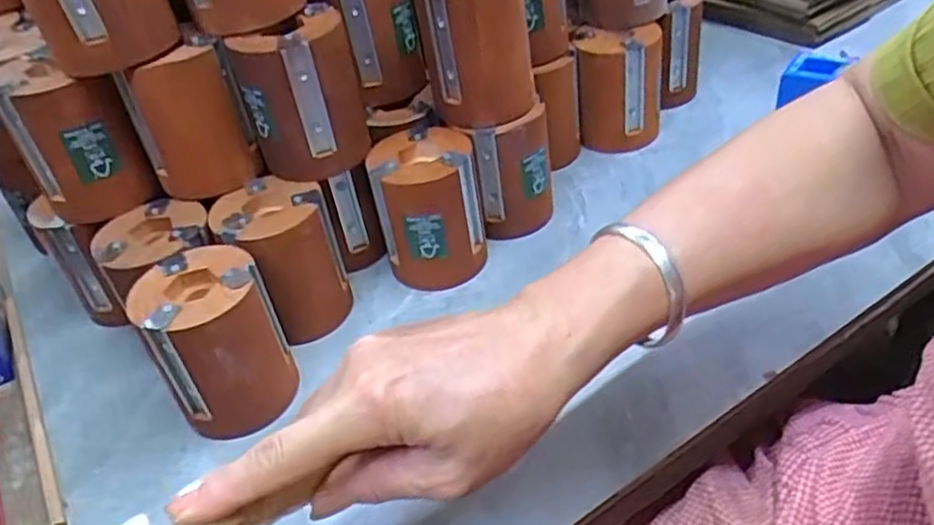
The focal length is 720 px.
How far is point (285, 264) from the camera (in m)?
0.50
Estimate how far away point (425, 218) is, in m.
0.52
